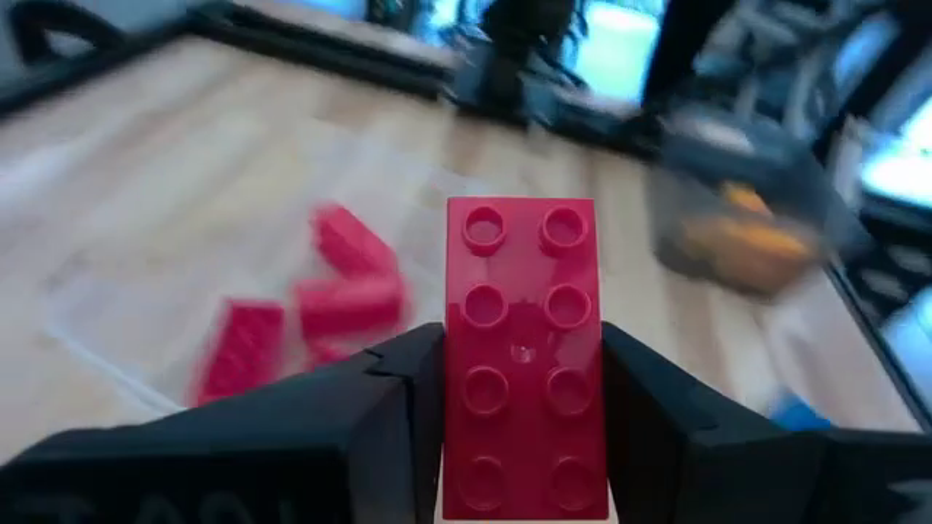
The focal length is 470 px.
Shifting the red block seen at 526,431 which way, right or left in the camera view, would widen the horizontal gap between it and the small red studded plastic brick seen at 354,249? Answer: Right
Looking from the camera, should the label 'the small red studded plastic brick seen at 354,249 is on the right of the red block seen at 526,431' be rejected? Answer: Yes
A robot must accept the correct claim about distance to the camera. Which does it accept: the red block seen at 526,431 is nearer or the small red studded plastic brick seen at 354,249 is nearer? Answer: The red block is nearer
